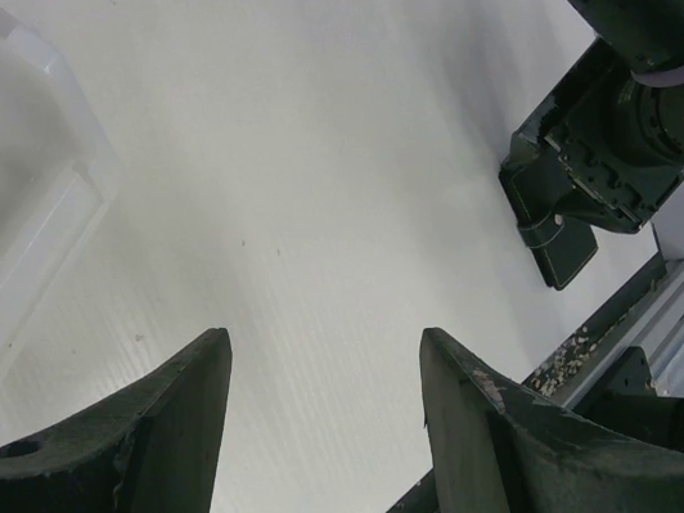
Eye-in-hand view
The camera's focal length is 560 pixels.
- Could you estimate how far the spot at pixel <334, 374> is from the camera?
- ~30.3 centimetres
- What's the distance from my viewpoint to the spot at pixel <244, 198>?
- ~28.3 centimetres
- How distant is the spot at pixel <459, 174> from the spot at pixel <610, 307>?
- ~23.9 centimetres
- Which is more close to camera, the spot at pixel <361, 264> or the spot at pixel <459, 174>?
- The spot at pixel <361, 264>
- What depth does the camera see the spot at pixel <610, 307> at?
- ~52.6 centimetres
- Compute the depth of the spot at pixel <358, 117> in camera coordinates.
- ~34.1 centimetres
